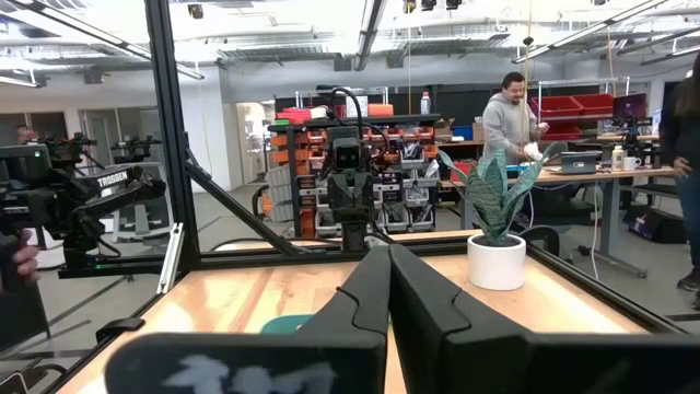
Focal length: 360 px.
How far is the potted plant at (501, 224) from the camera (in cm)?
59.5
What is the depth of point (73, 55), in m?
4.552
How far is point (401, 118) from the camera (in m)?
2.254
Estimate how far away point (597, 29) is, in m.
4.356
